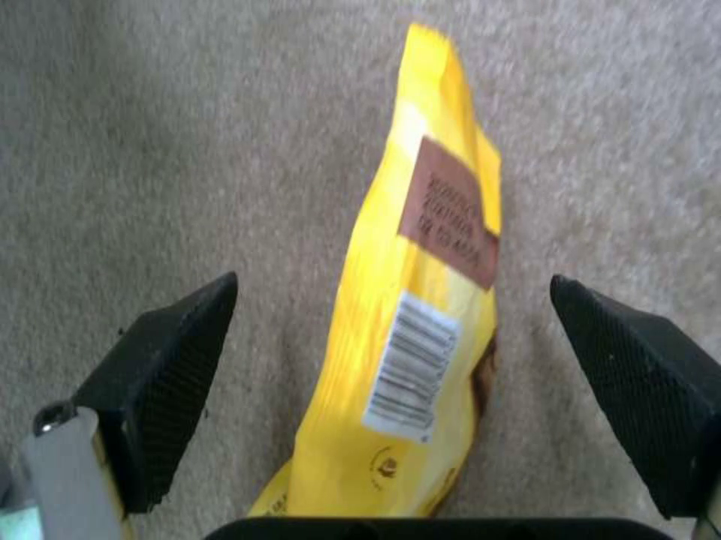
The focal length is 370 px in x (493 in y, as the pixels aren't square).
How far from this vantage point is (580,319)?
0.350 ft
